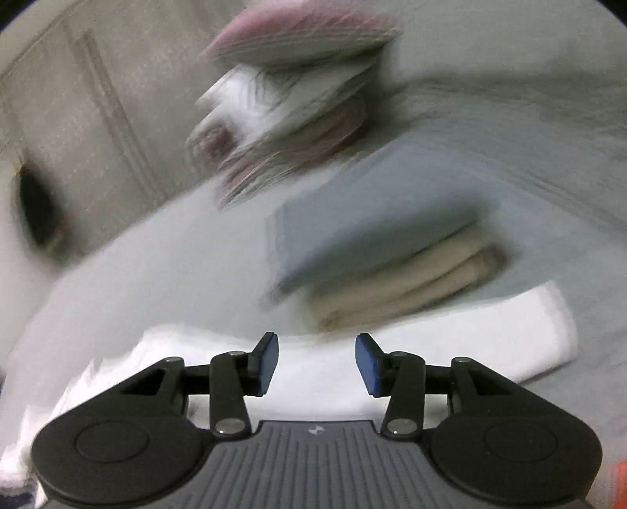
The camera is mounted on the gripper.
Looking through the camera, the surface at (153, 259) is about 66 cm away.
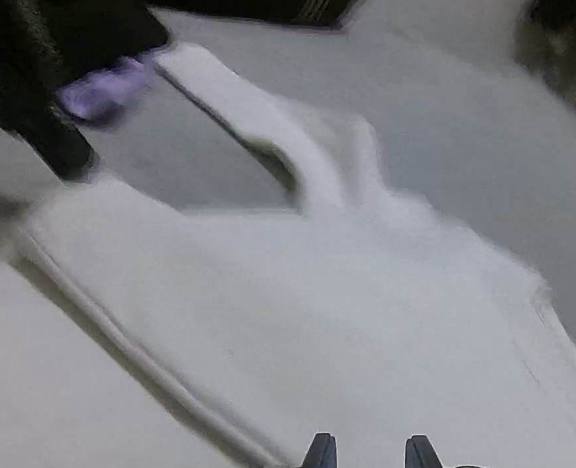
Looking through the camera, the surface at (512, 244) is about 41 cm away.
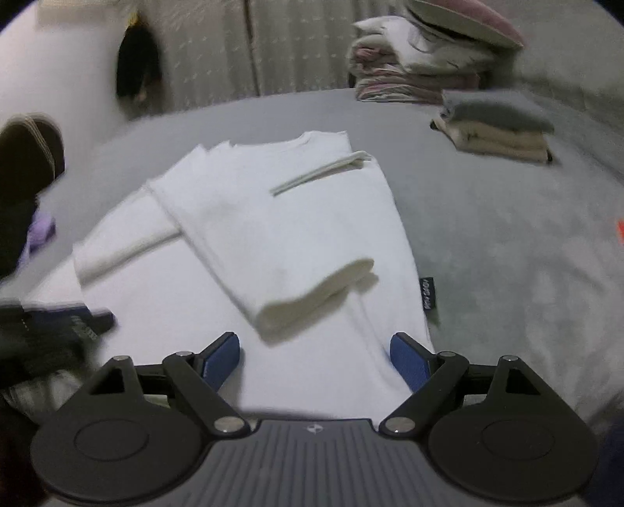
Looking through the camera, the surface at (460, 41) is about 63 cm away.
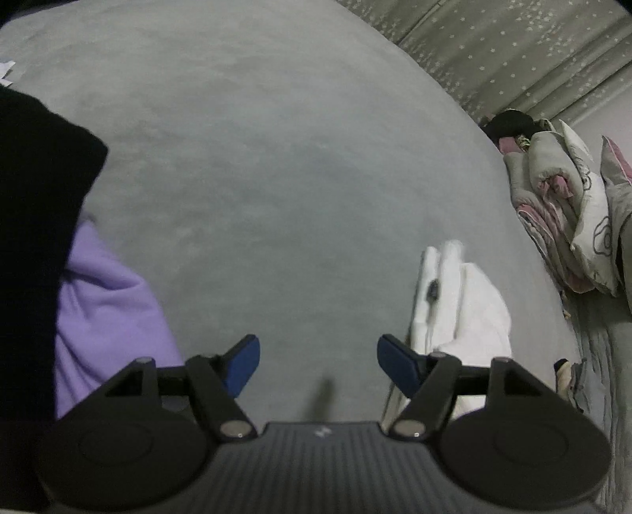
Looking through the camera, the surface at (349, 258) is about 24 cm away.
